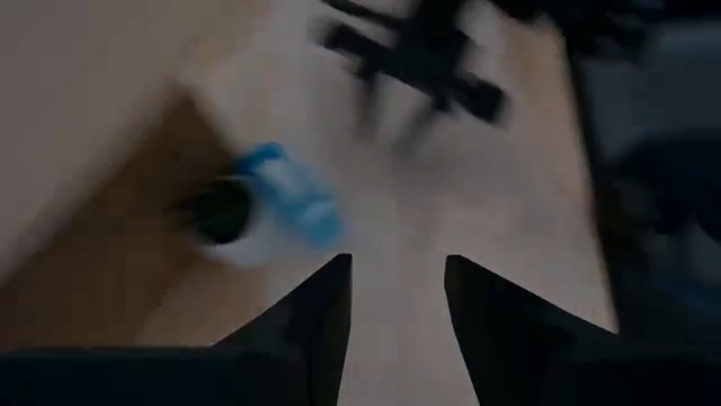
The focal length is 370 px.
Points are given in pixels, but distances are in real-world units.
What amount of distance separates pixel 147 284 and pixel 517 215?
0.380 m

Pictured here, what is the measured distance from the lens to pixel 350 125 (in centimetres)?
45.3

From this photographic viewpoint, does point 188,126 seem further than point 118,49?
No

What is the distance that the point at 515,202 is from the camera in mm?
390

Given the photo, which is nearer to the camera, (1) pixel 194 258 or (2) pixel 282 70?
(1) pixel 194 258

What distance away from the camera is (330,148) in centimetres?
44.2

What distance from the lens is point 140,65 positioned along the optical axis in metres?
0.534

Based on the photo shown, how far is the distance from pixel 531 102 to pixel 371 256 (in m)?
0.272

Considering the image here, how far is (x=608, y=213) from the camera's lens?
34.6 centimetres

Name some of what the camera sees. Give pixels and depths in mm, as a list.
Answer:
- mug (265,209): 344 mm

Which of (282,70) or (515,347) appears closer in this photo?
(515,347)

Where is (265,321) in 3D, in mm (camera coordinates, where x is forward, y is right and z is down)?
(65, -17, 20)

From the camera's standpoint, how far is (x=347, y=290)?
9.2 centimetres

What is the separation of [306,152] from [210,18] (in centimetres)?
30.7

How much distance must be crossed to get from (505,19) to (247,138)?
0.385 m

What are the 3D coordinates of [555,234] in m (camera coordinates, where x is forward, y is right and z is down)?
(0.370, 0.196, 0.028)

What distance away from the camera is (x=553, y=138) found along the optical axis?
1.369 feet

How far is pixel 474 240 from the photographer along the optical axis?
37.6cm
